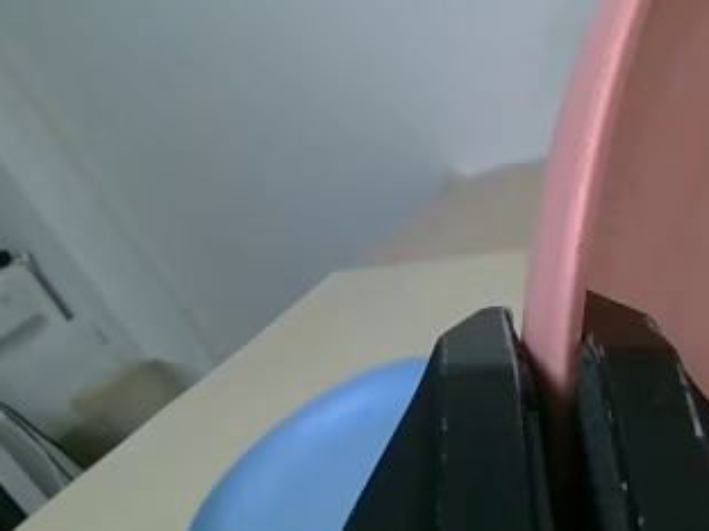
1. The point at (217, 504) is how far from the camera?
58.0cm
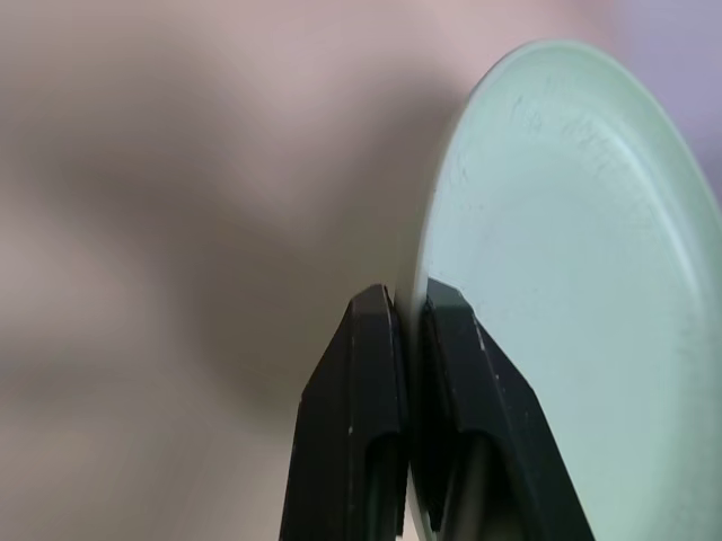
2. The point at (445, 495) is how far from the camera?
6.6cm
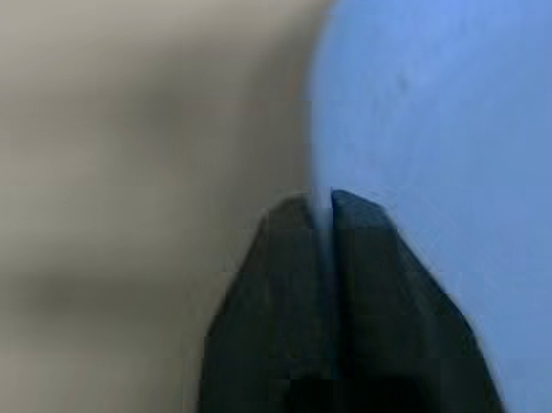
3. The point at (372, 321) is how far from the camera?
6.7cm
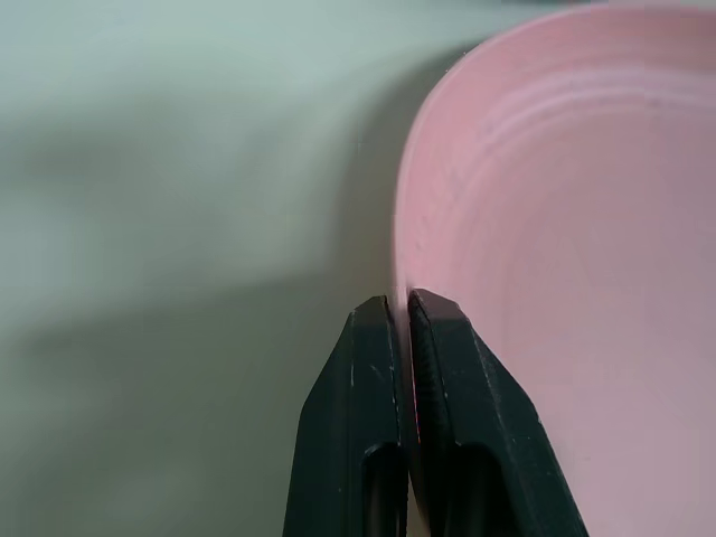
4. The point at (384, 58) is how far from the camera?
13.7cm
